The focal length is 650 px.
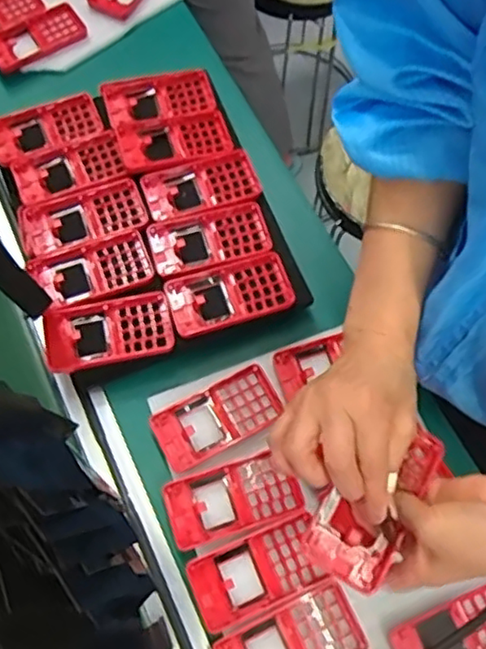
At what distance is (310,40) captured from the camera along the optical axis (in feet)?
5.185

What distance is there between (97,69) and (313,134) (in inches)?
35.77

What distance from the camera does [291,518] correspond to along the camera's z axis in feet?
1.989

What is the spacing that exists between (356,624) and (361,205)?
27.12 inches

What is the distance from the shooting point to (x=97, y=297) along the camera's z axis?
2.134 ft

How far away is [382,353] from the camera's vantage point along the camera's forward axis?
0.459m

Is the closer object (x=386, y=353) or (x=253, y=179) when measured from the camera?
(x=386, y=353)

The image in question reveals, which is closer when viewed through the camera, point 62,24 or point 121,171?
point 121,171

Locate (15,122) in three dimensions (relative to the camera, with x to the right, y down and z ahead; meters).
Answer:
(-0.264, -0.235, 0.740)

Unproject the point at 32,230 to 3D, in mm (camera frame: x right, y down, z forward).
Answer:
(-229, -103, 695)

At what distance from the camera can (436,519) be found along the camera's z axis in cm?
43.6

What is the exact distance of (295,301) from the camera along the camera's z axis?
25.79 inches

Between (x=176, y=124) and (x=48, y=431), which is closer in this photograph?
(x=48, y=431)

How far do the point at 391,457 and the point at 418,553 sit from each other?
0.237ft

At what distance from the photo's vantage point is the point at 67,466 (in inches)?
7.13

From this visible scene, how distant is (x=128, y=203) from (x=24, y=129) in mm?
165

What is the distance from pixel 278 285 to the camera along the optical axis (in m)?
0.669

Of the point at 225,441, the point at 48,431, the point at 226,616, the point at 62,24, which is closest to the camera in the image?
the point at 48,431

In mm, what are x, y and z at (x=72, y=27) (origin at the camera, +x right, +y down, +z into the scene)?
(-229, -397, 846)

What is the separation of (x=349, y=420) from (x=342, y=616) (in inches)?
9.93

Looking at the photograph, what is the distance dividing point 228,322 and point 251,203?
14.0cm

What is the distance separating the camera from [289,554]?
1.960 feet

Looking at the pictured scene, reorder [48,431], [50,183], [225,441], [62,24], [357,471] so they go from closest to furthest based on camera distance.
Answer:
[48,431]
[357,471]
[225,441]
[50,183]
[62,24]
